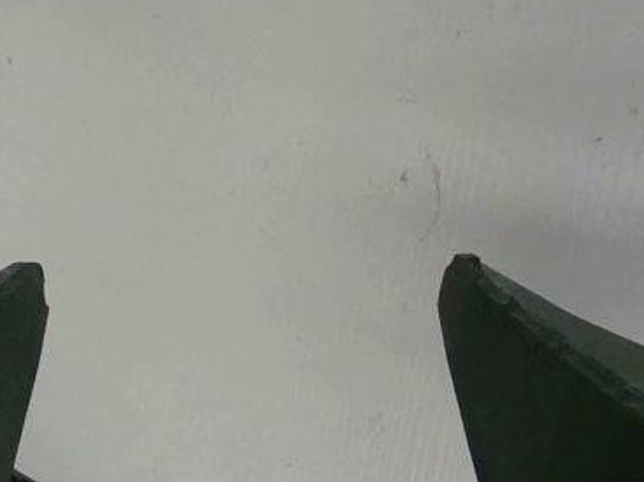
1. Is point (213, 295) more than 30 centimetres from where the picture was taken? (Y/N)
Y.
2. Who is nearer to the camera, point (307, 367) or point (32, 451)?
Point (307, 367).
3. How far is point (286, 304) away from point (255, 309)? Measure in centimeters. No need to be exact.
2 centimetres.
4. Compare the depth of point (255, 309) and point (574, 402). Which is farther?
Point (255, 309).
5. How far off is point (558, 337) from whoever took this picture? Measure in centimeters. No need to be exact.
10 centimetres.
6. Estimate the distance between the camera and point (286, 304). Measure in centimeters. No need to be exact.
39 centimetres.
